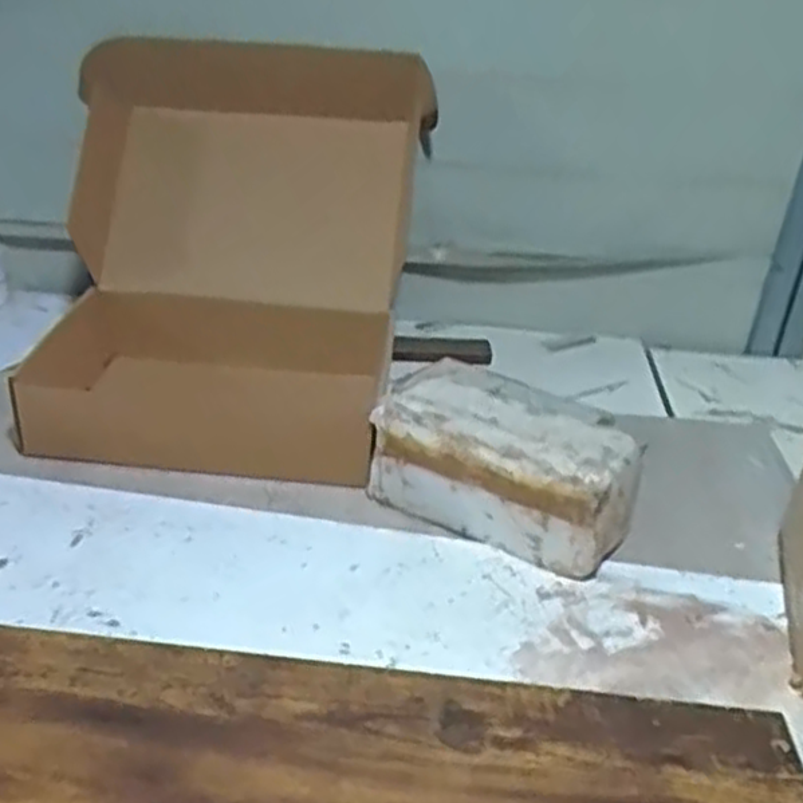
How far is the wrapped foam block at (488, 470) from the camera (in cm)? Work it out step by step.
Opposite edges: (371, 414), (632, 514)
Physical span ≈ 25.3 cm
Span in pixels = √((632 − 371)² + (514 − 414)²) = 280 px
Focal length ≈ 950 px
Depth = focal length × physical span / span in pixels = 950 × 25.3 / 280 = 85.8 cm
